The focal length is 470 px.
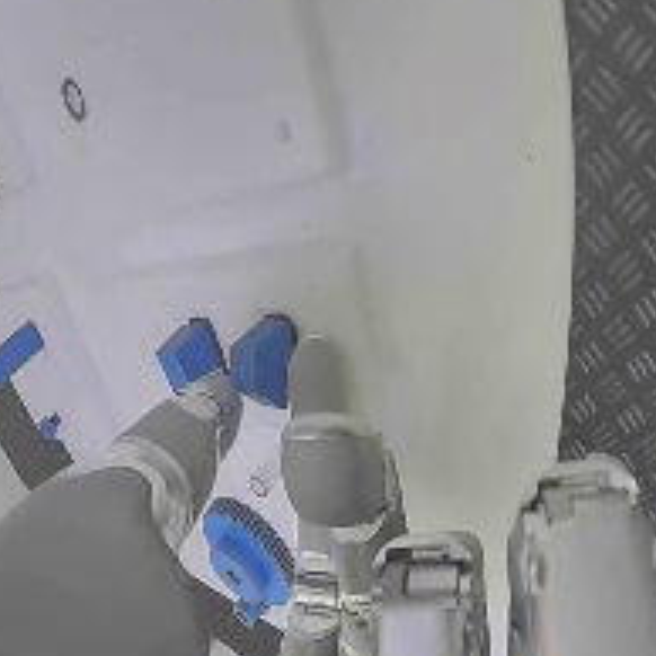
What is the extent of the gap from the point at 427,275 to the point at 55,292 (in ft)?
0.64

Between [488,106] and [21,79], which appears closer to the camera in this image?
[488,106]

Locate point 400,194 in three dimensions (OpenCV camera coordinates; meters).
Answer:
(0.016, -0.024, 0.105)

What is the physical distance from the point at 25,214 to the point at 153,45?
14.1 cm

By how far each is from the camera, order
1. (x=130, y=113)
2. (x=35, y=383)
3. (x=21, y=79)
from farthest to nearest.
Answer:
(x=35, y=383), (x=21, y=79), (x=130, y=113)

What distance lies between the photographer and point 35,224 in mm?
201

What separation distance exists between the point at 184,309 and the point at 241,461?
0.220ft

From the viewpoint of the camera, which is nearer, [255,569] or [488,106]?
[488,106]

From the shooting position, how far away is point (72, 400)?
0.26 metres

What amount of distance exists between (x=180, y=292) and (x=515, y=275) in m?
0.11

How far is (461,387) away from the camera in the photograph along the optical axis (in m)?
0.12

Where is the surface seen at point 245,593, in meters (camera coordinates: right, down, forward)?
(-0.043, 0.111, 0.219)

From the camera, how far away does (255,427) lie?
178 mm

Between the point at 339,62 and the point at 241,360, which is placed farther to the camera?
the point at 241,360

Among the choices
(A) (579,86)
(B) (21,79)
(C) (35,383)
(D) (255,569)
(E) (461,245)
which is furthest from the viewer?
(C) (35,383)

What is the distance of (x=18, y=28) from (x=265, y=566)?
0.21m

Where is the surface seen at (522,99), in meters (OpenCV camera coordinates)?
(0.037, -0.036, 0.084)

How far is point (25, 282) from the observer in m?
0.23

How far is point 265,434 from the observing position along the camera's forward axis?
0.581ft

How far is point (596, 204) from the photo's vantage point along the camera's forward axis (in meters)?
0.09

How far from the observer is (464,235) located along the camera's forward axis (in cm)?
10.1

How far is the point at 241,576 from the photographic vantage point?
0.702 feet
